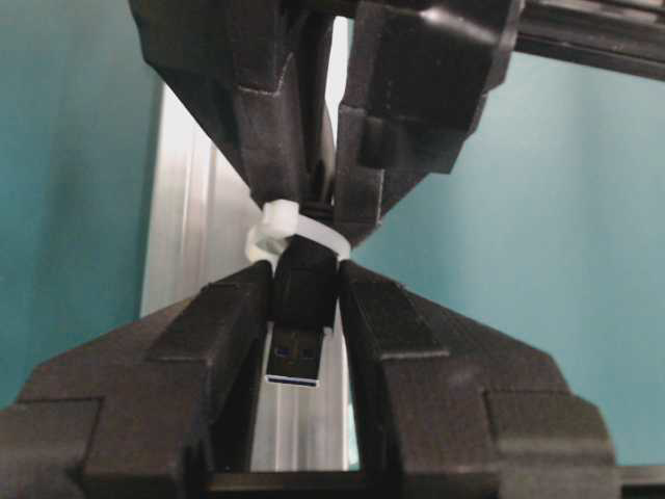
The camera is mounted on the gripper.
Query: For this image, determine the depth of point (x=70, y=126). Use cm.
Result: ~23.7 cm
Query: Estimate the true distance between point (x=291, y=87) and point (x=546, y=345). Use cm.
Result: ~14.0 cm
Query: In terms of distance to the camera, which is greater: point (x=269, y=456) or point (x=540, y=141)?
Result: point (x=540, y=141)
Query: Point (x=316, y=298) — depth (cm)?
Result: ~14.1 cm
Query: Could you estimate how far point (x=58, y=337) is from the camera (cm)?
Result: ~21.2 cm
